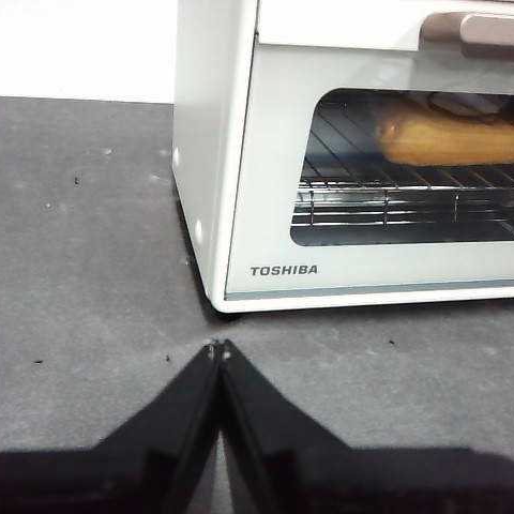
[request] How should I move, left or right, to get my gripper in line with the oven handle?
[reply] right
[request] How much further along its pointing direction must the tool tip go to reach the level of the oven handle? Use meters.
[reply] approx. 0.107 m
